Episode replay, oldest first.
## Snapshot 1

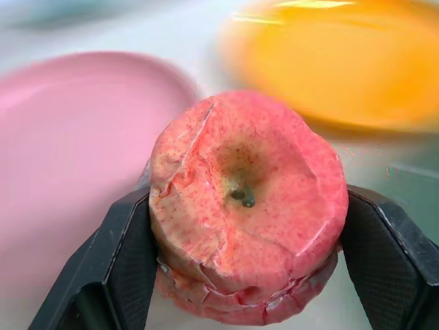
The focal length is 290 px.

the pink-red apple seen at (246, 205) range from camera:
85mm
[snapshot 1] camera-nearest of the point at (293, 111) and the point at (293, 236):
the point at (293, 236)
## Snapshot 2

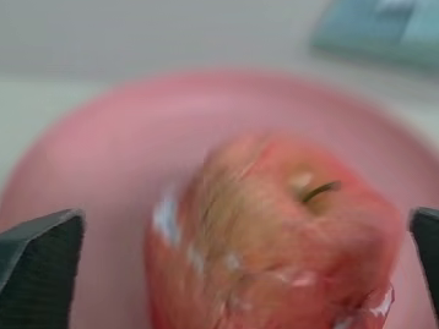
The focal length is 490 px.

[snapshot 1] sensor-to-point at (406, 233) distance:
65mm
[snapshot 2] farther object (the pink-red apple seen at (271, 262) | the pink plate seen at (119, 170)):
the pink plate
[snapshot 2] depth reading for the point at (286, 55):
339mm
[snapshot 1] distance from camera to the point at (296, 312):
80mm
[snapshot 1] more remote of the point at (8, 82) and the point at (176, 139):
the point at (8, 82)
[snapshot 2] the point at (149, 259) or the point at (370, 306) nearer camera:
the point at (370, 306)
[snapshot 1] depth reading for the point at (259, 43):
266mm
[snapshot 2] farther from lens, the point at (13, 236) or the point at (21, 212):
the point at (21, 212)
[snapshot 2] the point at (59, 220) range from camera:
89mm
